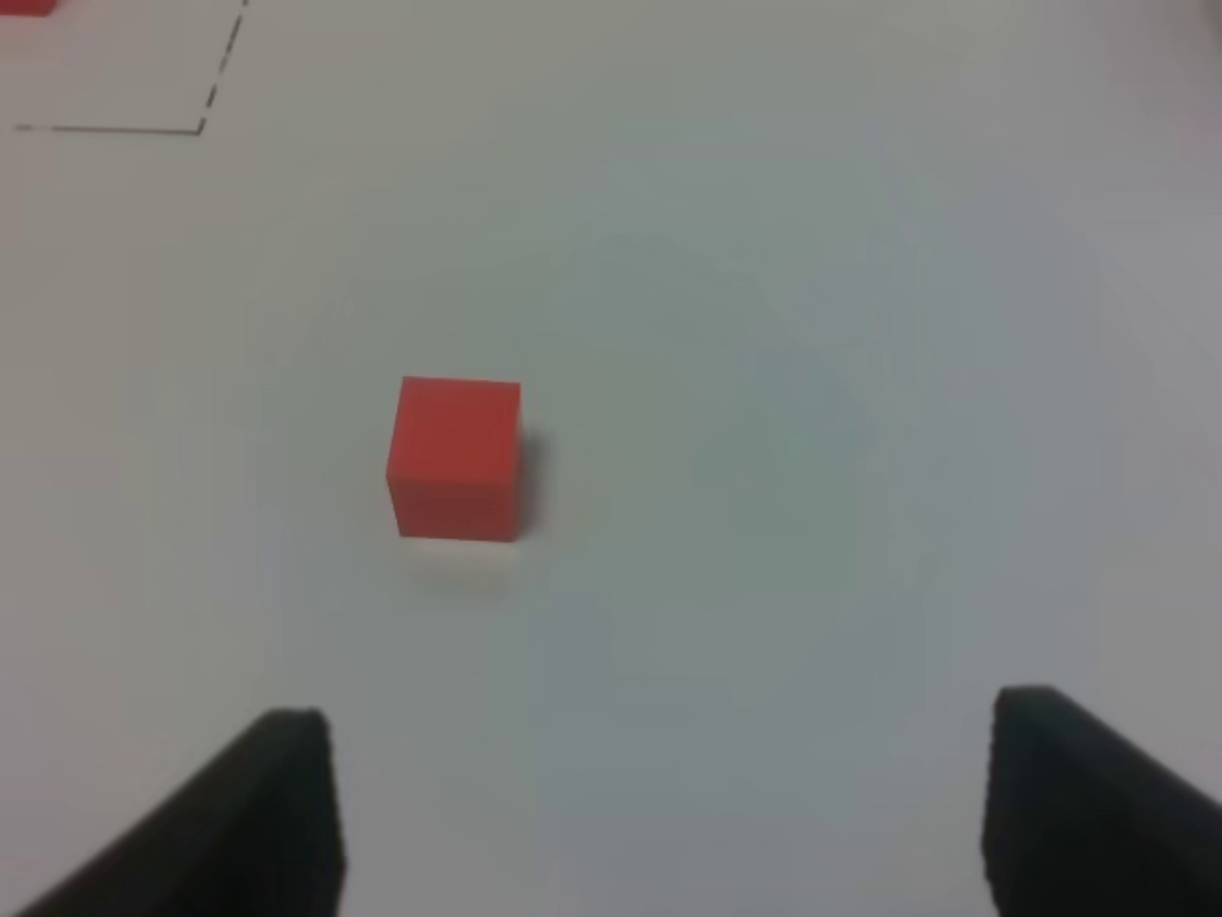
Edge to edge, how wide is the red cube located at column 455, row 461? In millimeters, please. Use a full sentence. Side to side, the width of the red cube located at column 455, row 461 is about 44 millimeters.
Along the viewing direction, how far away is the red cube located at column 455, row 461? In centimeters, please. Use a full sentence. In camera coordinates, the red cube located at column 455, row 461 has a depth of 37.6 centimeters.
